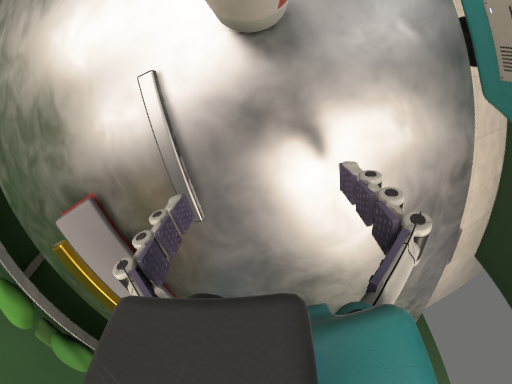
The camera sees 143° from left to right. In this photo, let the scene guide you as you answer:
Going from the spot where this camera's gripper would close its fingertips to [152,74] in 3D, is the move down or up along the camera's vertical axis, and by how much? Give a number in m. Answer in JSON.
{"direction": "up", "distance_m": 0.094}

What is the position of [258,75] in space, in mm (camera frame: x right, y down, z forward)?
(2, -90, 141)

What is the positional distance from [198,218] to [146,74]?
142mm

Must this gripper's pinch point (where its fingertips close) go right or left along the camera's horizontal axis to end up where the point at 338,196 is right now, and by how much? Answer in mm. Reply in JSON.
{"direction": "right", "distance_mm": 76}

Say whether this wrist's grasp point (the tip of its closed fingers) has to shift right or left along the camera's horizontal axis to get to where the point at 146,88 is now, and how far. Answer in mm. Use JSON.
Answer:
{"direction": "left", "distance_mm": 94}

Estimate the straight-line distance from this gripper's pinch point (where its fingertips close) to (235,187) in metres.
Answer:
0.04

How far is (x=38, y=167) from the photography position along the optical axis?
179mm

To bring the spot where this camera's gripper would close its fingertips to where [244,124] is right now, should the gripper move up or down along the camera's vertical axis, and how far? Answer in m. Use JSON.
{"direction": "up", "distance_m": 0.054}

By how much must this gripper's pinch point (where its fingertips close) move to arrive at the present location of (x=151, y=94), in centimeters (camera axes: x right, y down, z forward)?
(-9.0, -7.9, -1.0)

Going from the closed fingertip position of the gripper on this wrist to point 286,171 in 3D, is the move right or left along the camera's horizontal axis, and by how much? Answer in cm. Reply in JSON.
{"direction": "right", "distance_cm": 2.3}

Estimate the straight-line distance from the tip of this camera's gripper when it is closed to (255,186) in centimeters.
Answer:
3.7

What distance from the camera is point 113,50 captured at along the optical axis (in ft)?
0.40

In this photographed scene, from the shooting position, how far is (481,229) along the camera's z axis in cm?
131.8

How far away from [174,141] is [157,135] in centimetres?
1.6

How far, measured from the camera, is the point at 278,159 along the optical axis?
0.569 ft

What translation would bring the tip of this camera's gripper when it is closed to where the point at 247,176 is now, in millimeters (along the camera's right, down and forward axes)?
(-12, -13, 32)

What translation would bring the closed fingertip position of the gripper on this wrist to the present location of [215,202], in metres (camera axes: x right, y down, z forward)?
(-0.044, 0.011, 0.046)

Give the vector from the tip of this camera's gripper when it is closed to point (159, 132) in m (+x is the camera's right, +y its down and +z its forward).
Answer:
(-0.086, -0.050, 0.006)

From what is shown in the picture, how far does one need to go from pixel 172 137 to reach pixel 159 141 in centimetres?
1.3

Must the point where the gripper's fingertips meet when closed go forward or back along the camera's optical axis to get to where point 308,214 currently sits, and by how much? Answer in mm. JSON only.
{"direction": "forward", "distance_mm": 50}
